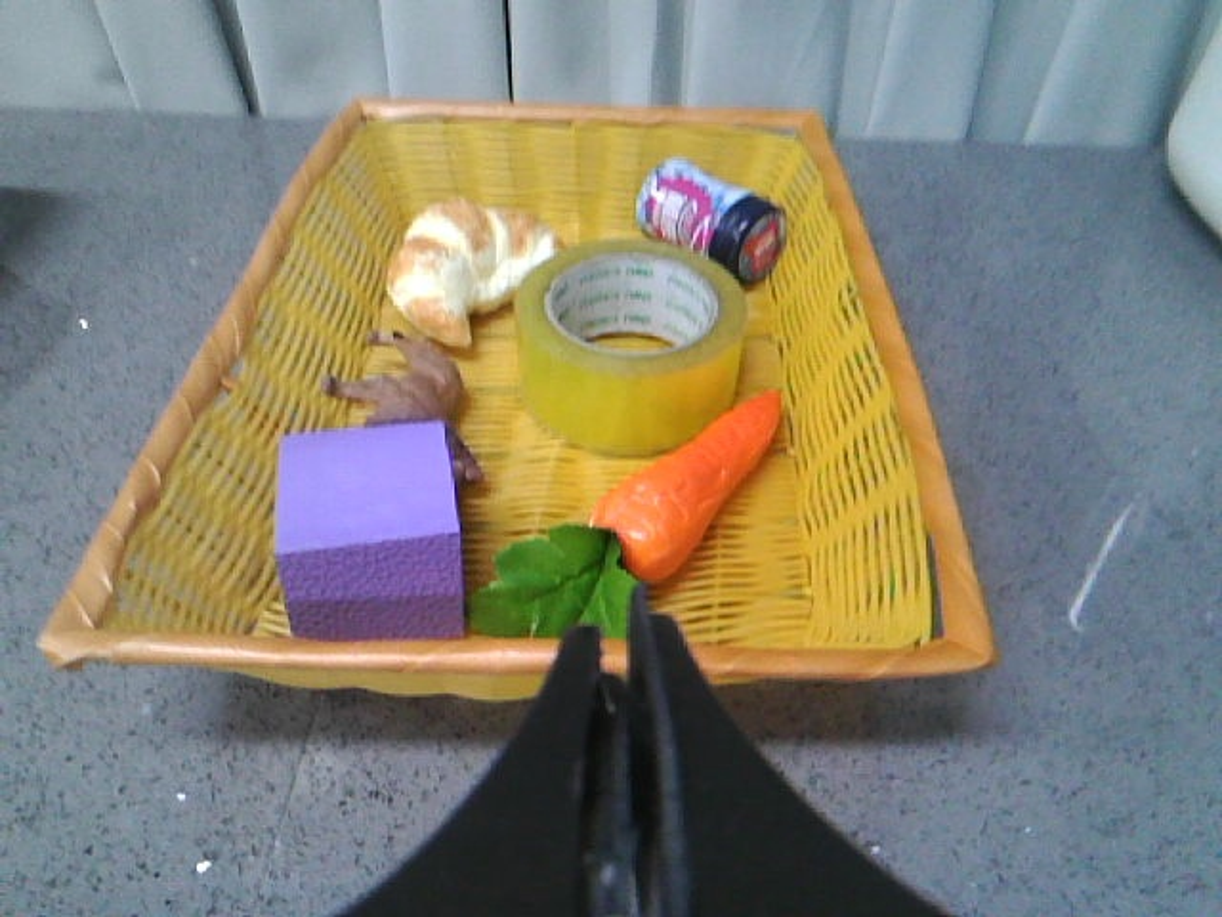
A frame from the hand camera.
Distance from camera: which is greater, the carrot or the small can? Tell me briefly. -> The small can is deeper.
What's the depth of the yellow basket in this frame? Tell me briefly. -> About 36.6 centimetres.
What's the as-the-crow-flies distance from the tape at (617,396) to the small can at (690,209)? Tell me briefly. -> 16.1 centimetres
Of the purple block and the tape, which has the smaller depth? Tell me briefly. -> the purple block
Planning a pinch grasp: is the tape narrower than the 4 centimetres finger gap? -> No.
